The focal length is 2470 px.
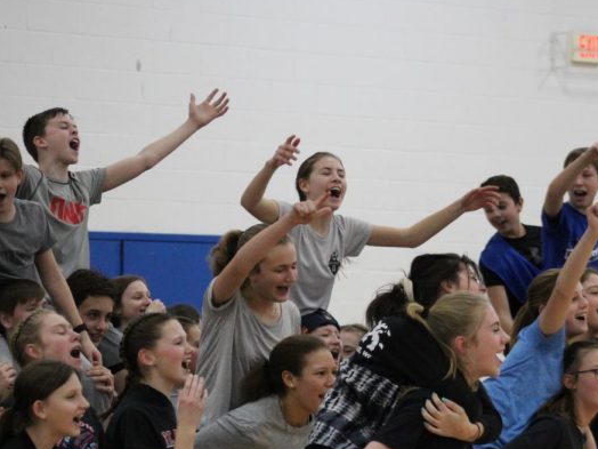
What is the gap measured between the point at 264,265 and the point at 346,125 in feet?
25.4

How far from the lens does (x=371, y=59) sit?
666 inches

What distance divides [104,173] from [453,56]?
5.70m

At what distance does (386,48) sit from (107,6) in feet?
7.77

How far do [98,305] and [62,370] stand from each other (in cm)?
295

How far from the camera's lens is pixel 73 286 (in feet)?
35.9

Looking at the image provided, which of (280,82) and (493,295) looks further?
(280,82)

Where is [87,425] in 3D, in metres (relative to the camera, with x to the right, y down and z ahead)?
(-0.77, 0.73, 8.92)

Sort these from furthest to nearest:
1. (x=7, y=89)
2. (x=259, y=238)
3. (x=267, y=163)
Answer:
(x=7, y=89) > (x=267, y=163) > (x=259, y=238)

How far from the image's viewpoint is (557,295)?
941 centimetres

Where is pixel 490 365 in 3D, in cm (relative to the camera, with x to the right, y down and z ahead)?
(60, 44, 773)

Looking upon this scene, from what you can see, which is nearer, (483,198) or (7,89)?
(483,198)

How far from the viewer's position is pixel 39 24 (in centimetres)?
1506

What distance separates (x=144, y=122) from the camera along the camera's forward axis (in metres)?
15.5

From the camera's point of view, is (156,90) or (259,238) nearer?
(259,238)

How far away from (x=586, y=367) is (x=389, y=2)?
25.1 ft

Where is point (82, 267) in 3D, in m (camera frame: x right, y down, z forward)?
(-1.03, 0.21, 11.74)

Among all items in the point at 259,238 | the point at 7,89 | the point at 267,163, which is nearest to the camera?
the point at 259,238

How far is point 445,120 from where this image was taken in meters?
17.3

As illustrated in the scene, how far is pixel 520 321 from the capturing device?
10.4m

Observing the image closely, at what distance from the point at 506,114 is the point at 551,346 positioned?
26.6ft

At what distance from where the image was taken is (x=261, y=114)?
53.4 feet

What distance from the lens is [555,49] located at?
18.1 meters
